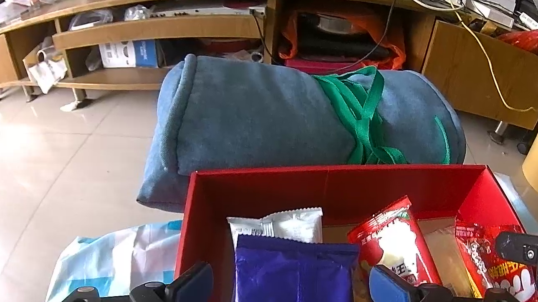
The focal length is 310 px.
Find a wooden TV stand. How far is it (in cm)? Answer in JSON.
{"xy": [231, 25], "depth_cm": 64.9}
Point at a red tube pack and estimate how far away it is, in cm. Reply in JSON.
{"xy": [394, 241], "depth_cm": 22.2}
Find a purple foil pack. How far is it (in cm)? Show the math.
Pixel: (294, 291)
Opposite edges: (235, 295), (352, 298)
Span in the image = sqrt((352 - 235)^2 + (298 - 295)^2) = 117 px
Real span: about 7.0 cm
Distance from the camera = focal length * real span / span in the image = 310 * 7.0 / 117 = 18.5 cm
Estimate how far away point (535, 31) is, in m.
0.525
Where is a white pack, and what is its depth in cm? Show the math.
Pixel: (277, 227)
Opposite edges: (231, 230), (321, 225)
Span in the image = sqrt((321 - 231)^2 + (230 - 225)^2) = 90 px
Real span: about 6.7 cm
Distance from the camera = focal length * real span / span in the image = 310 * 6.7 / 90 = 23.1 cm
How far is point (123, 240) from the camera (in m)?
0.278
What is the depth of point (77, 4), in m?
0.627
